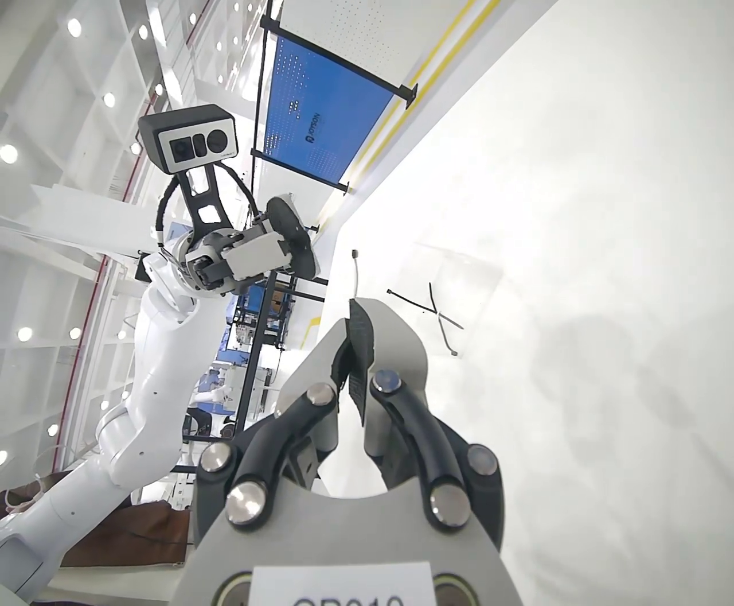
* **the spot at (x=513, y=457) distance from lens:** 19 centimeters
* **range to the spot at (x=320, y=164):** 310 centimeters
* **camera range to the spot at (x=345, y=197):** 346 centimeters
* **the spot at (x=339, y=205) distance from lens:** 364 centimeters
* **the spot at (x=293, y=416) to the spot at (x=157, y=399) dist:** 32 centimeters
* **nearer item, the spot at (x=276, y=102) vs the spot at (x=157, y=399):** the spot at (x=157, y=399)
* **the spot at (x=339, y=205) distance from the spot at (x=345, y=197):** 21 centimeters
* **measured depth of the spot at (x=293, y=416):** 8 centimeters
